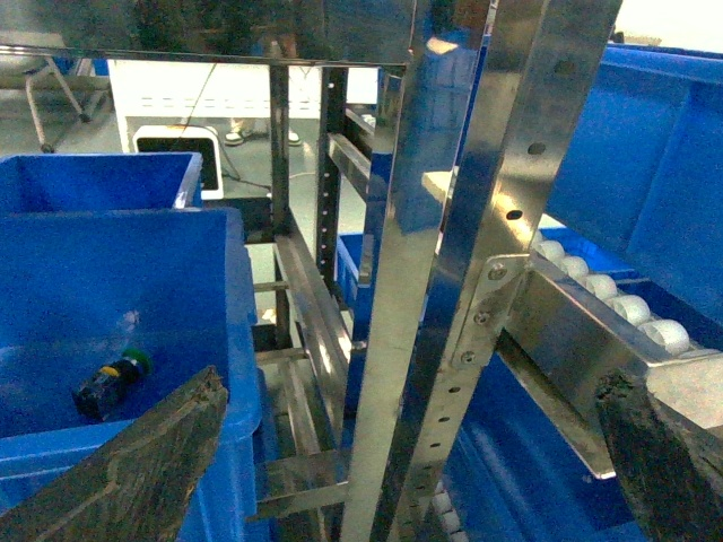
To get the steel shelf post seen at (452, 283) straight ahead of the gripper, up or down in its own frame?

Move the gripper down.

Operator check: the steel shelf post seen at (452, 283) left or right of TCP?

Right, no doubt.

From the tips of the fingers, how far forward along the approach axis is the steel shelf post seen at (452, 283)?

That'd be 0.244 metres.

